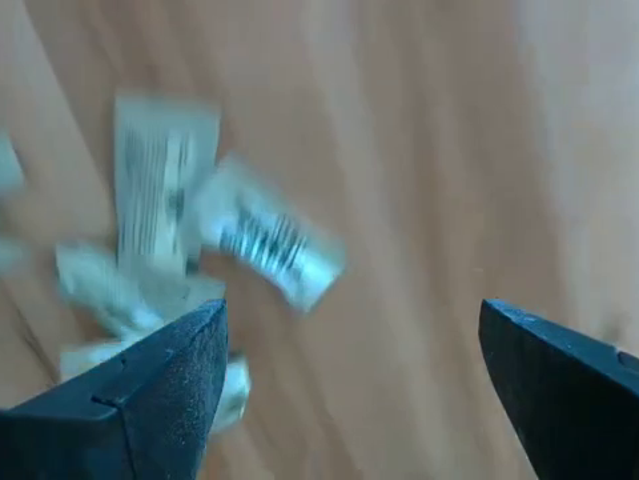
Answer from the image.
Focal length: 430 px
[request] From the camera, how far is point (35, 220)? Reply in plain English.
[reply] It's about 0.16 metres away.
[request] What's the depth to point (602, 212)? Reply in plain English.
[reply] 0.18 metres, roughly.
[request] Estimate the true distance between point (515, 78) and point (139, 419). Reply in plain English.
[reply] Around 0.17 metres.
